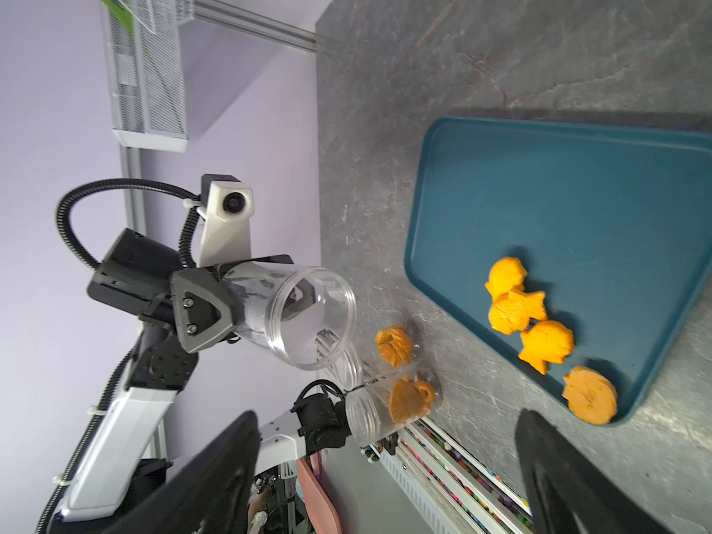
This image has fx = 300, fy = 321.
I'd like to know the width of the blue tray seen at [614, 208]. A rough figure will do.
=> Approximately 0.31 metres.
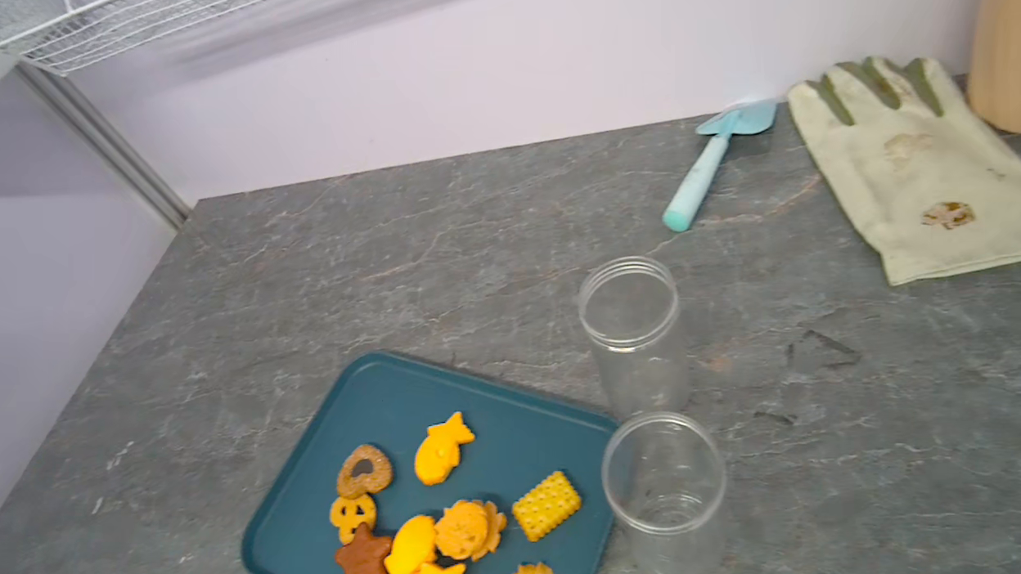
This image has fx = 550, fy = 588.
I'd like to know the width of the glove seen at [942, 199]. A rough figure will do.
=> Approximately 0.13 metres.
